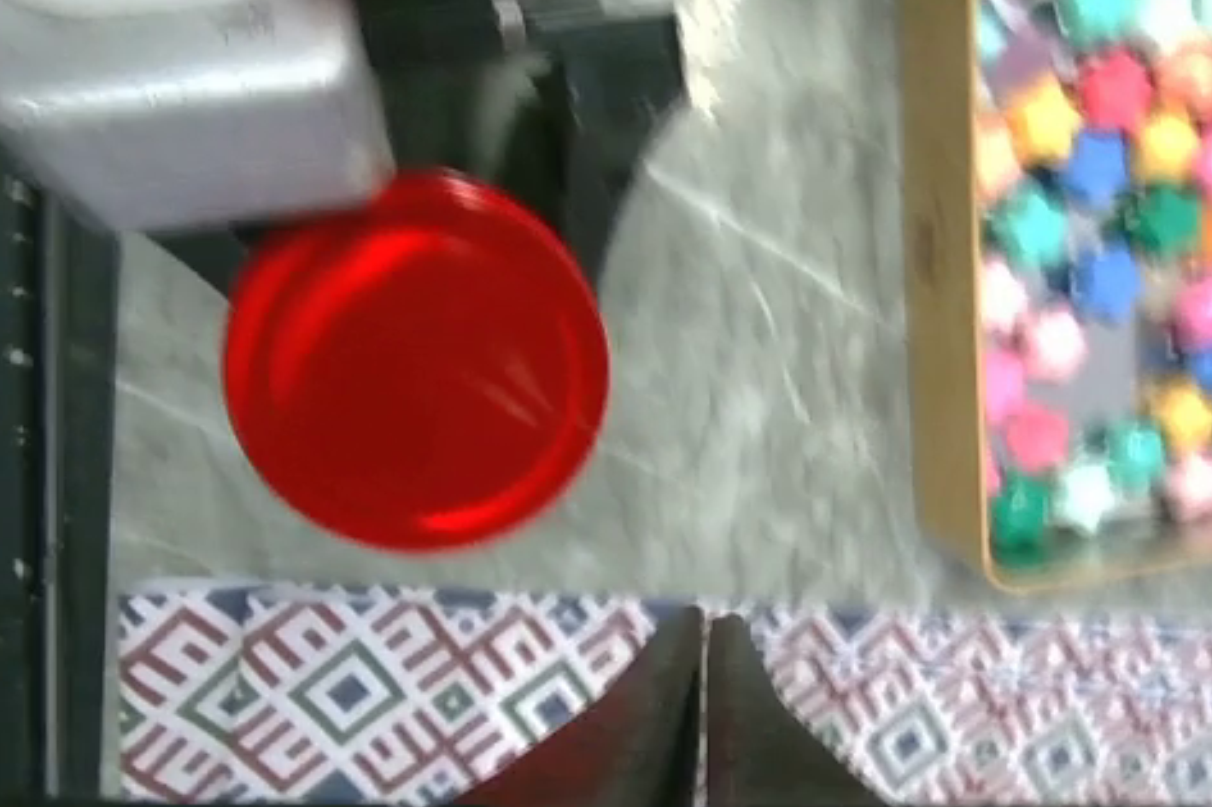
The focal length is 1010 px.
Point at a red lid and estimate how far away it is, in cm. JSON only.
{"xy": [416, 344], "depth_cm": 16.8}
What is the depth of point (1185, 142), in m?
0.304
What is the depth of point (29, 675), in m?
0.282
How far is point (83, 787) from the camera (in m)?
0.302
